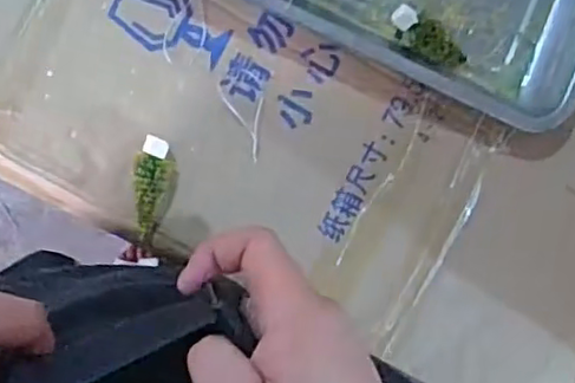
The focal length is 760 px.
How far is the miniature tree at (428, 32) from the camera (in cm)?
64.5
